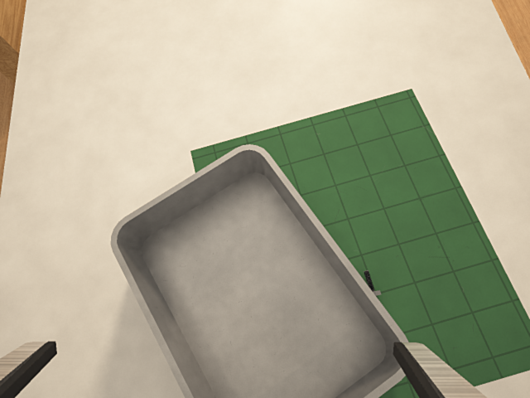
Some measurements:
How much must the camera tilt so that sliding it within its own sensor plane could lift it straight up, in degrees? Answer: 70°
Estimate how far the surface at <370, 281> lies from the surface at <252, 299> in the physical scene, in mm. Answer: 121 mm
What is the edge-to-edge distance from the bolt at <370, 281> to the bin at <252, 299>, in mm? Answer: 4 mm
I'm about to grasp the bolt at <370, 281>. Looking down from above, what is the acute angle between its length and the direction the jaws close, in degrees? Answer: 77°
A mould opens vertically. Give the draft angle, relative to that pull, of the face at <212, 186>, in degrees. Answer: 0°
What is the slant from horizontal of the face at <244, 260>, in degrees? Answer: 0°
